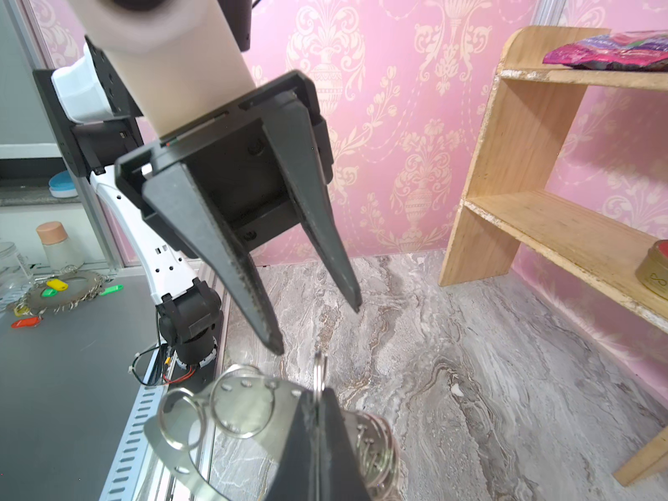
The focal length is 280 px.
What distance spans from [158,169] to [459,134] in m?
0.786

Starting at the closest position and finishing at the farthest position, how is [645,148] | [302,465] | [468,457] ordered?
[302,465]
[468,457]
[645,148]

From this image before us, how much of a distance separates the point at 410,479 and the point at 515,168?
21.59 inches

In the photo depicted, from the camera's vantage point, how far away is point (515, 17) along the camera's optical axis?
0.637 m

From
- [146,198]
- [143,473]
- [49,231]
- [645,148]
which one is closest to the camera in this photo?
[146,198]

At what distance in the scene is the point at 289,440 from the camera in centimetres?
7.1

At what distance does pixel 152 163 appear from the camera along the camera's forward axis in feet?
0.397

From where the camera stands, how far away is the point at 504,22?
0.637 m

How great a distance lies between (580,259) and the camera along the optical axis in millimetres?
419

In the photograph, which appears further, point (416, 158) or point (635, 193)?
point (416, 158)

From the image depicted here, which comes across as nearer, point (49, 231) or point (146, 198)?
point (146, 198)

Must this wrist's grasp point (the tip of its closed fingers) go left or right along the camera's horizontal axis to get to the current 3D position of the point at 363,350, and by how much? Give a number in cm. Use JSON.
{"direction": "right", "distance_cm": 6.1}

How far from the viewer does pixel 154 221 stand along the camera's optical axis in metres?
0.130

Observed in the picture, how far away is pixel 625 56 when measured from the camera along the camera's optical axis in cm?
33.2

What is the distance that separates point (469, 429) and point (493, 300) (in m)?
0.317

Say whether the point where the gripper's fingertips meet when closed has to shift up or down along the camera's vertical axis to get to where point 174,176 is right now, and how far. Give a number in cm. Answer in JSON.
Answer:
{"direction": "up", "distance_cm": 7.7}

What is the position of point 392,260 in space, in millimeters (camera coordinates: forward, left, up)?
(784, -158, -24)

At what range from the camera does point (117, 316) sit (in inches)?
22.26

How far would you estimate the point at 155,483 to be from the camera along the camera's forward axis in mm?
354

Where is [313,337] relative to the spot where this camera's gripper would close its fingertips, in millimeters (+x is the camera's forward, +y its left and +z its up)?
(460, 35, -112)

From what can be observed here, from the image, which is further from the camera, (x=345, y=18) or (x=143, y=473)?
(x=345, y=18)

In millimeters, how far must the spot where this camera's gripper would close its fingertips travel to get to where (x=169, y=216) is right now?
84

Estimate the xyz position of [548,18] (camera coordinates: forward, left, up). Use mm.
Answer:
(632, -463, 474)

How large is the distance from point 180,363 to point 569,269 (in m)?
0.617

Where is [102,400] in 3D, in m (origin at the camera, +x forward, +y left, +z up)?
(0.429, 0.370, -0.223)

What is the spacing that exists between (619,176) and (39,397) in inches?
41.82

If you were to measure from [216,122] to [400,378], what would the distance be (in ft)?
1.590
